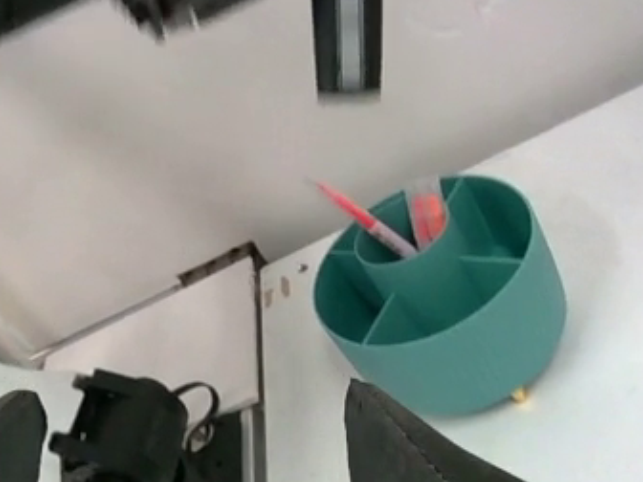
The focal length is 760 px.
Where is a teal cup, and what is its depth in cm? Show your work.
Position in the image: (490, 328)
Endpoints: (345, 354), (549, 252)
Size in pixels = sqrt((549 - 345)^2 + (354 - 252)^2) = 228 px
True size ≈ 13.3 cm
Distance from the camera = focal length * true size / size in pixels = 760 * 13.3 / 228 = 44.3 cm
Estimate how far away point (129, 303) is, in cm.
83.2
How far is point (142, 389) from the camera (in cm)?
48.6
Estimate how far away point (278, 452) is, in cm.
56.7
